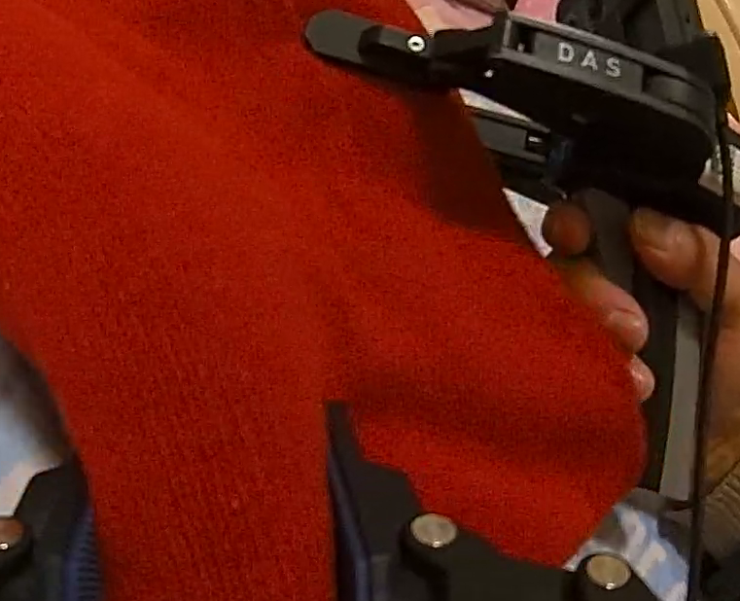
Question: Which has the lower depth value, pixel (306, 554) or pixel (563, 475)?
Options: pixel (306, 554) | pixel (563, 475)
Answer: pixel (306, 554)

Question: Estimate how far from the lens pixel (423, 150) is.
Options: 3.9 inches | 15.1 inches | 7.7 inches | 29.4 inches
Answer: 7.7 inches

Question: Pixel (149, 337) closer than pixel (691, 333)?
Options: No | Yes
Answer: Yes

